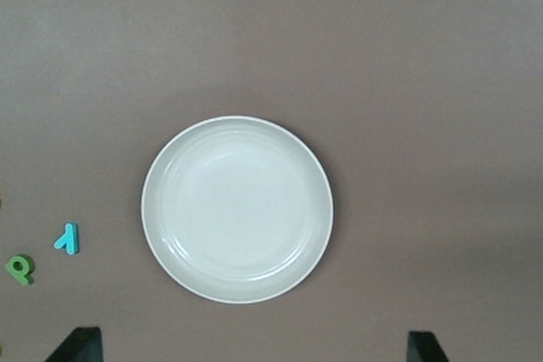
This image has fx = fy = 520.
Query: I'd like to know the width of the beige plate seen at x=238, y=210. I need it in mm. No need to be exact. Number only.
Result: 199
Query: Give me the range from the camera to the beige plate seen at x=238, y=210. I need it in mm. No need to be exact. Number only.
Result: 553
